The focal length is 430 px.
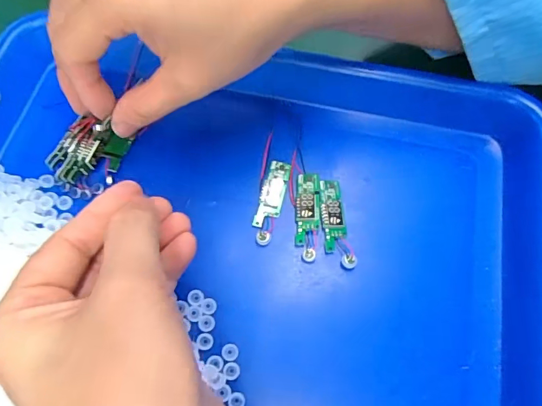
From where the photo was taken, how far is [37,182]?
0.24 metres

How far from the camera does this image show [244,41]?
0.18m

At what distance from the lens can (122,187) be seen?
18.3 centimetres

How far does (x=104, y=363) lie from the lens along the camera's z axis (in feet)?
0.39

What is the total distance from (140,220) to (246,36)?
9.0 cm

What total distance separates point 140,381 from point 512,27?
0.23 meters

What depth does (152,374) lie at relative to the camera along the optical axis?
0.389 feet

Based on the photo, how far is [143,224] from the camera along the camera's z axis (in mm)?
151

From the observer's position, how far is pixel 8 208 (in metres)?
0.23

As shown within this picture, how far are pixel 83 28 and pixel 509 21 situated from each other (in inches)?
7.79

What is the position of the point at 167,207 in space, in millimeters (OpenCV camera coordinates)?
(-46, 2, 189)

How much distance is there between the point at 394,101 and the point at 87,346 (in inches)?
8.34

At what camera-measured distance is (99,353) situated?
120 mm

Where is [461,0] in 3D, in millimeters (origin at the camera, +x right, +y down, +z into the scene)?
(92, -98, 207)

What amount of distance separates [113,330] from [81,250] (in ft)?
0.18

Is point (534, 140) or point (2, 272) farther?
point (534, 140)

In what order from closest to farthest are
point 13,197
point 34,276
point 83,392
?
1. point 83,392
2. point 34,276
3. point 13,197

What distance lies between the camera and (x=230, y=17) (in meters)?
0.17

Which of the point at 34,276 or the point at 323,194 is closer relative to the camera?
the point at 34,276

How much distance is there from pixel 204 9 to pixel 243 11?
0.051ft

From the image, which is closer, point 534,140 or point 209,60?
point 209,60

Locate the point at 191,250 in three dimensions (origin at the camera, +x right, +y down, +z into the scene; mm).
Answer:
(-34, 20, 184)

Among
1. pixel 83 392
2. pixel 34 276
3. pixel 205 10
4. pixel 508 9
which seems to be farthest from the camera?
pixel 508 9
